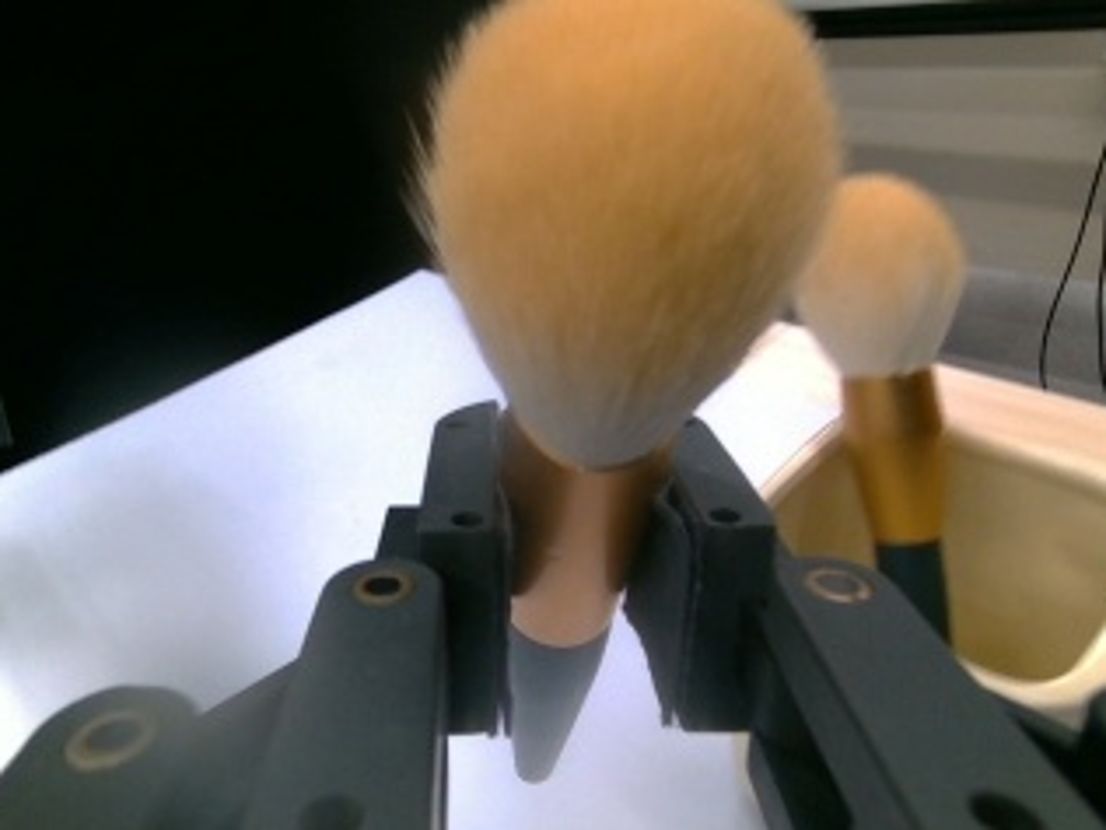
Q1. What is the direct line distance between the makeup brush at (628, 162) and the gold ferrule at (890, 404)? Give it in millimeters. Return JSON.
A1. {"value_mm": 167}

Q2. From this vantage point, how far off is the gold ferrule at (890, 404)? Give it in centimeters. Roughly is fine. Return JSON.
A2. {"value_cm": 20}

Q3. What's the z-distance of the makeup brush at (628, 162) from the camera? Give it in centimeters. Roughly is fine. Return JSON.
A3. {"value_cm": 6}

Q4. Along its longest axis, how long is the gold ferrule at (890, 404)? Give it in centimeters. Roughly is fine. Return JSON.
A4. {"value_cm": 4}

